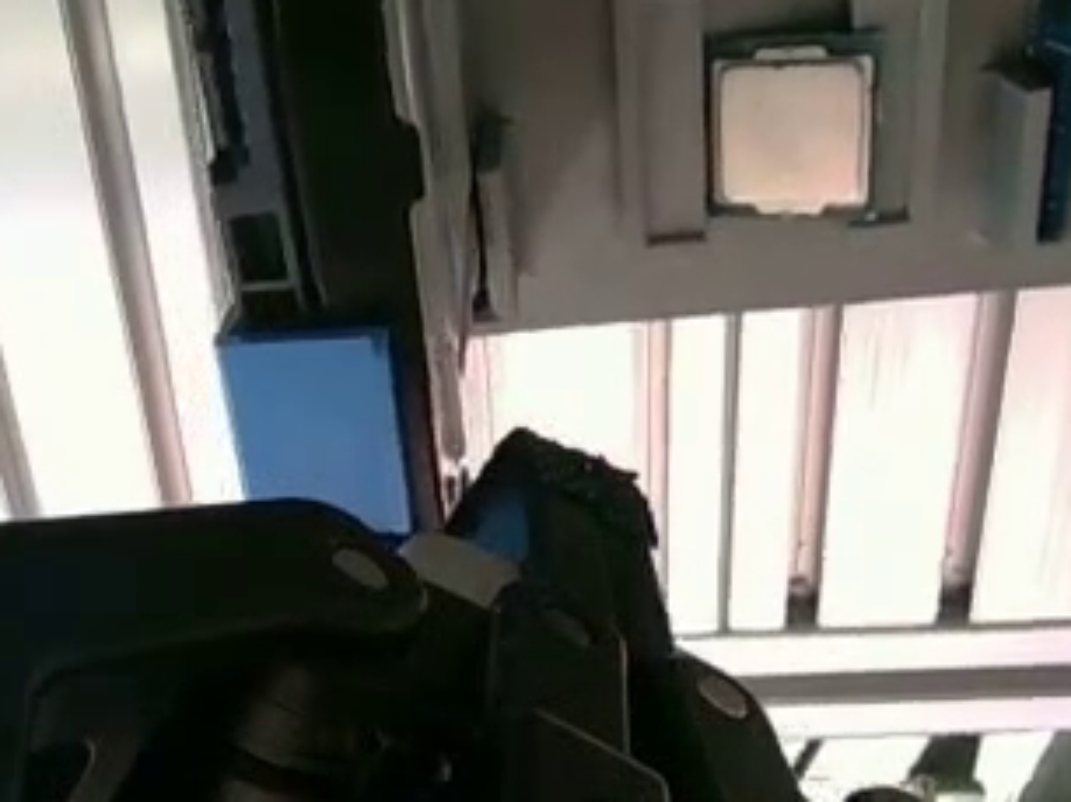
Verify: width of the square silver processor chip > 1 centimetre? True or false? true
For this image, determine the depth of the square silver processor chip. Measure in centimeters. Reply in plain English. From the viewpoint of this photo, the square silver processor chip is 28.1 centimetres away.
